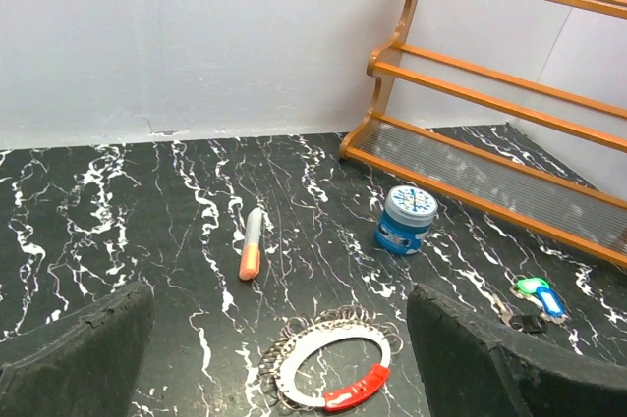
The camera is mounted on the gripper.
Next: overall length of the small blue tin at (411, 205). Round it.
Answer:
0.09m
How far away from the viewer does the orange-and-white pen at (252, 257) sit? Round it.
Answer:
0.50m
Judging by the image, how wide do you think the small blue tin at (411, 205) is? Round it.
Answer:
0.06m
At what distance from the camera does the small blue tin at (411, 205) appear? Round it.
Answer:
0.54m
